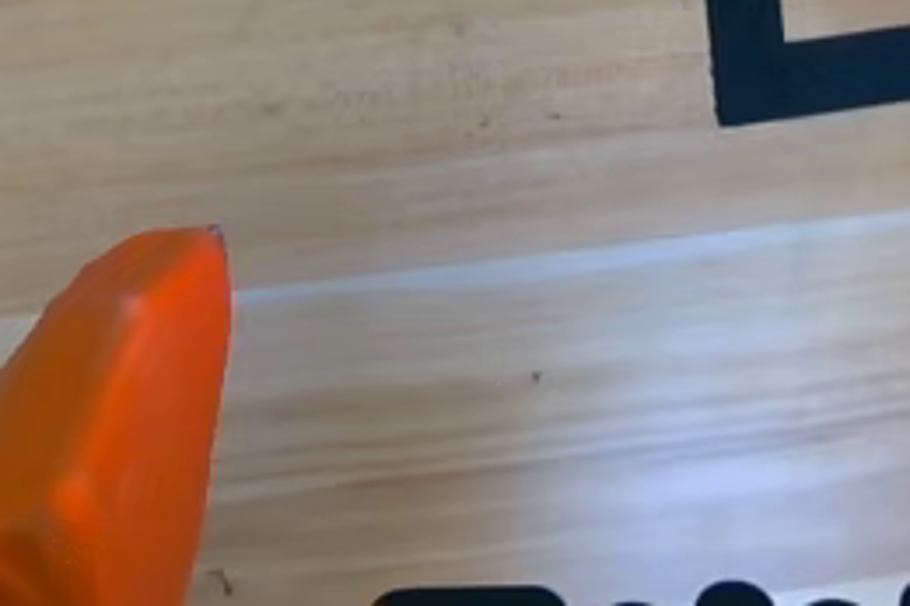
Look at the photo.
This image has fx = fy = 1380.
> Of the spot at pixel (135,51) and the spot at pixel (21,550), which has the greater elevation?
The spot at pixel (21,550).
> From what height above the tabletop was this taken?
34.8cm.
